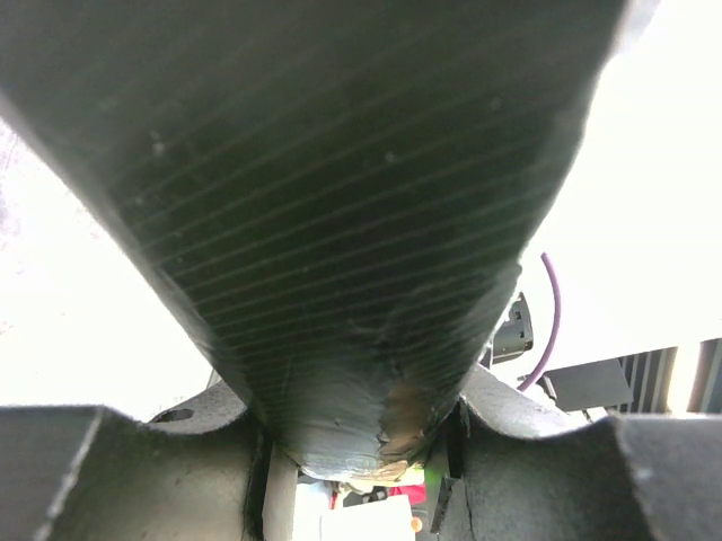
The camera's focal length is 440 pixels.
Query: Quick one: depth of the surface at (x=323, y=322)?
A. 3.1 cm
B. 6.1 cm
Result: B
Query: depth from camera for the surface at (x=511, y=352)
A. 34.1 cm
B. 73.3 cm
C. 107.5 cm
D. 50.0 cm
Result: A
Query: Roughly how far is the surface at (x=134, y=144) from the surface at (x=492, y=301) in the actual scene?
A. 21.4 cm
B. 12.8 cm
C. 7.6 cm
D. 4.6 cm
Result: D
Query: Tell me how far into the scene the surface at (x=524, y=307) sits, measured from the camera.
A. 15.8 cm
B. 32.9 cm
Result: B
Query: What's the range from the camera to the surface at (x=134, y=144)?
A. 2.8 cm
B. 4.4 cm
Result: B
